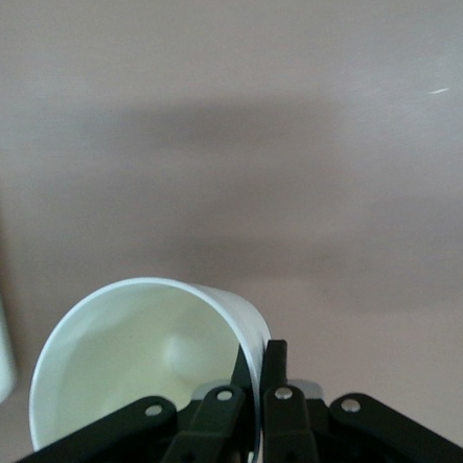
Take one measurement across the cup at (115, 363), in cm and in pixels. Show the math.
Actual span ≈ 8.2 cm
Edges: (37, 362), (260, 367)
Span in the image = sqrt((260 - 37)^2 + (367 - 362)^2) = 223 px
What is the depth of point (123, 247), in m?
0.30
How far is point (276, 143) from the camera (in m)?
0.28
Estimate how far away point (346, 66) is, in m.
0.26
